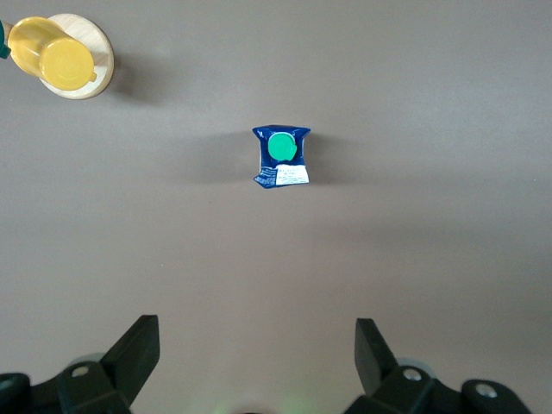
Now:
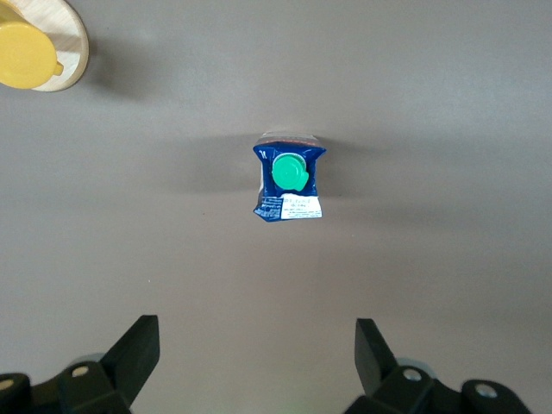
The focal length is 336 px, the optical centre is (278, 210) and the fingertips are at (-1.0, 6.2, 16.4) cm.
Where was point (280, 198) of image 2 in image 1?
[275, 169]
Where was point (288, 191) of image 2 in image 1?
[281, 162]
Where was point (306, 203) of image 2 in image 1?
[296, 171]
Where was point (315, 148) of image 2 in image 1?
[302, 128]
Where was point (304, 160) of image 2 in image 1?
[293, 137]
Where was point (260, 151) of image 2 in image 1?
[258, 131]
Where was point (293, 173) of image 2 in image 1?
[285, 147]
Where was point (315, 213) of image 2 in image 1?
[303, 179]
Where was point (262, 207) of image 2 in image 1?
[261, 175]
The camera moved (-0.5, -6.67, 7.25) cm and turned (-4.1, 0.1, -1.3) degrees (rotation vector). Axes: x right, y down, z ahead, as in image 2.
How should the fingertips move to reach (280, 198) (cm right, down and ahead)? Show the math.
Match in image 1: (275, 169)
Lens distortion: small
Without the rotation = (275, 169) rotated by (4.1, -0.1, 1.3) degrees = (276, 144)
Shift in y = 144 - 198 = -54 px
Pixels from centre = 144 - 210 = -66 px
Depth = (focal length * move down - pixels from centre * move ahead) / shift = (336 * (-6.67) - (-66) * 7.25) / (-54) = (-2241.12 - (-478.5)) / (-54) = -1762.62 / (-54) = 32.6 cm
Right of the camera = (x - centre x) * depth / focal length = (280 - 278) * 32.6 / 336 = 0.2 cm
Down from the camera = (y - centre y) * depth / focal length = (198 - 210) * 32.6 / 336 = -1.2 cm
Offset = (right, down, depth) - fingertips = (0.2, -1.2, 32.6) - (-1.0, 6.2, 16.4) = (1.2, -7.4, 16.2) cm
Between the fingers? no
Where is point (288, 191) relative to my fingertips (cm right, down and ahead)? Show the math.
Match in image 1: (281, 162)
Lens distortion: small
Without the rotation = (281, 162) rotated by (4.1, -0.1, 1.3) degrees = (282, 137)
Shift in y = 137 - 191 = -54 px
Pixels from centre = 137 - 210 = -73 px
Depth = (focal length * move down - pixels from centre * move ahead) / shift = (336 * (-6.67) - (-73) * 7.25) / (-54) = (-2241.12 - (-529.25)) / (-54) = -1711.87 / (-54) = 31.7 cm
Right of the camera = (x - centre x) * depth / focal length = (288 - 278) * 31.7 / 336 = 0.9 cm
Down from the camera = (y - centre y) * depth / focal length = (191 - 210) * 31.7 / 336 = -1.8 cm
Offset = (right, down, depth) - fingertips = (0.9, -1.8, 31.7) - (-1.0, 6.2, 16.4) = (1.9, -8.0, 15.3) cm
Between the fingers? no
